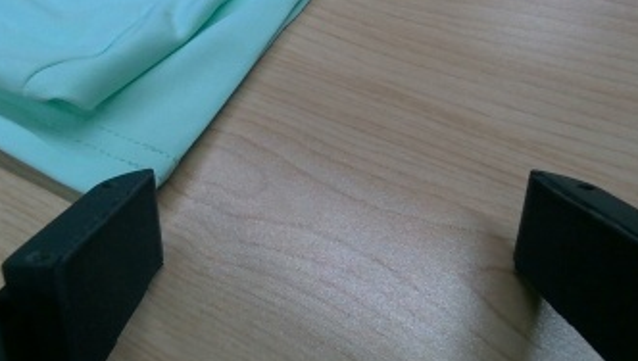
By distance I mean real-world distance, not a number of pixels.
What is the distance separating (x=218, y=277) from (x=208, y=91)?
5.6 cm

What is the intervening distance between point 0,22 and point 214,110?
0.084m

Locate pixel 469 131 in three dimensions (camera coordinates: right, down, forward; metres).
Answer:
(0.043, -0.014, 0.122)

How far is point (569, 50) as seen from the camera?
0.138 metres

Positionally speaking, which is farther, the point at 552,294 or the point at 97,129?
the point at 97,129

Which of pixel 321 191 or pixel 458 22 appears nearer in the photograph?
pixel 321 191

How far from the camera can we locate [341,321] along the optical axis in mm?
96

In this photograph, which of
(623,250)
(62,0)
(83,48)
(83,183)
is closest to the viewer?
(623,250)

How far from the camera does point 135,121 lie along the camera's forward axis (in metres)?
0.106

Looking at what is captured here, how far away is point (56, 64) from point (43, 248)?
0.207 ft

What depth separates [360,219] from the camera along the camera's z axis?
0.108m

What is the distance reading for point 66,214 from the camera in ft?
0.226

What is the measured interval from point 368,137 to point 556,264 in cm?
5.8

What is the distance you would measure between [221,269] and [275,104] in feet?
0.169

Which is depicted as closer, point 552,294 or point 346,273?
point 552,294

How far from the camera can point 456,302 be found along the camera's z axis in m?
0.099

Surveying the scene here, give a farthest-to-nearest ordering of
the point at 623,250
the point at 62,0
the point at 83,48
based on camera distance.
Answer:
the point at 62,0 > the point at 83,48 > the point at 623,250

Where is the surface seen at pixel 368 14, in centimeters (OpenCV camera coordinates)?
(1.7, -5.8, 14.4)

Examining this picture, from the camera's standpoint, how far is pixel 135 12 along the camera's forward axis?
13.3 cm

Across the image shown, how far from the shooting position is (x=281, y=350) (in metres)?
0.093

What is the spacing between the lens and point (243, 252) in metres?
0.103

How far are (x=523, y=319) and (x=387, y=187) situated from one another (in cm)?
4.4

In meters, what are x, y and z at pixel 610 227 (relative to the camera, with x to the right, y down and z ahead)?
(0.045, 0.007, 0.067)
